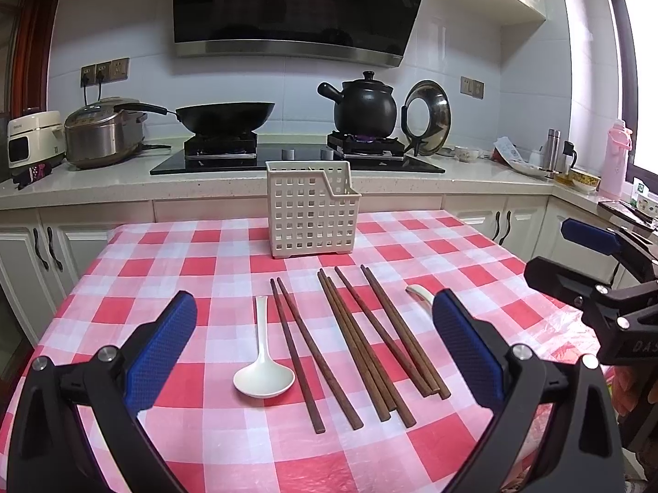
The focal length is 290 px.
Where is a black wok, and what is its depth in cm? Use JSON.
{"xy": [224, 115], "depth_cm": 71.0}
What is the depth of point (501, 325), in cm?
30.3
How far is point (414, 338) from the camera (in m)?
0.293
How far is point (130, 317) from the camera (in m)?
0.291
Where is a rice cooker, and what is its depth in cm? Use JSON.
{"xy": [102, 132], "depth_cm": 65.5}
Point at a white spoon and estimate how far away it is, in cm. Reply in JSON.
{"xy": [263, 365], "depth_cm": 25.1}
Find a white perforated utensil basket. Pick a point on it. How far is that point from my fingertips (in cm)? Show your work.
Where the fingertips would meet: pixel (314, 288), depth ≈ 13.1 cm
White perforated utensil basket: pixel (312, 210), depth ≈ 44.7 cm
Forward = object depth − fingertip depth = 44.7 − 13.1 = 31.6 cm
Right of the fingertips ≈ -0.4 cm
Down from the fingertips ≈ -4.0 cm
Distance = √(forward² + right² + down²) = √(31.6² + (-0.4)² + (-4.0)²) = 31.9 cm
